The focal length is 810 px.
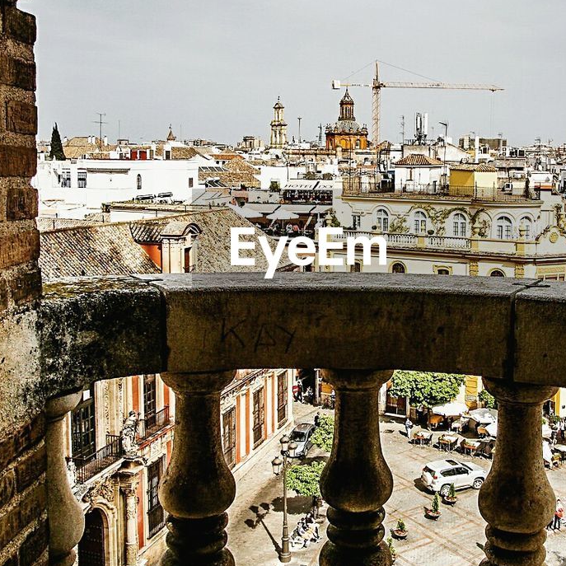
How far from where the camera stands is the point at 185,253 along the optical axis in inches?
835

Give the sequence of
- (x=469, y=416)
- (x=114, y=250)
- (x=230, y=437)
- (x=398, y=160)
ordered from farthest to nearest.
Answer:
1. (x=398, y=160)
2. (x=469, y=416)
3. (x=230, y=437)
4. (x=114, y=250)

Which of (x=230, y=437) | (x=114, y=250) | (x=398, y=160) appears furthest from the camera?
(x=398, y=160)

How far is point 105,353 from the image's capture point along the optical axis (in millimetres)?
2793

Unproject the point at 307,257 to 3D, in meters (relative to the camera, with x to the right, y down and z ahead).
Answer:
(0.86, -0.88, 27.79)

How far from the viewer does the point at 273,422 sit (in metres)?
27.6

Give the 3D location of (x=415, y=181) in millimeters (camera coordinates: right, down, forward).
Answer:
(7407, -5660, 44577)

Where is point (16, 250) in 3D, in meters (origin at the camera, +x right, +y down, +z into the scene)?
(-0.80, -0.10, 2.52)

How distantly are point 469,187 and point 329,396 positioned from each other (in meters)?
11.4

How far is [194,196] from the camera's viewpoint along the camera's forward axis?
167 ft

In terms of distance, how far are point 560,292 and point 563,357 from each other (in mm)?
235

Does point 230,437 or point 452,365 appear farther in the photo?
point 230,437

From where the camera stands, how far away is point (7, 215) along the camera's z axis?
8.04ft

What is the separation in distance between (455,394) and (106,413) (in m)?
13.5

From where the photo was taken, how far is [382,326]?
2786 millimetres

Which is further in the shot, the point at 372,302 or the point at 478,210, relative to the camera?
the point at 478,210

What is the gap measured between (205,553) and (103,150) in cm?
7563

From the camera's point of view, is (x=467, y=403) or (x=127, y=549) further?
(x=467, y=403)

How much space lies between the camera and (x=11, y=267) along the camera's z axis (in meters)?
2.50

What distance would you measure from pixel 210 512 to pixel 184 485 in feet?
0.43

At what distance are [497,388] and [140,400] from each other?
18.2 metres

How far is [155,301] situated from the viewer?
9.19 ft

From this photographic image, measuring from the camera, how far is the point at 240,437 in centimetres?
2536
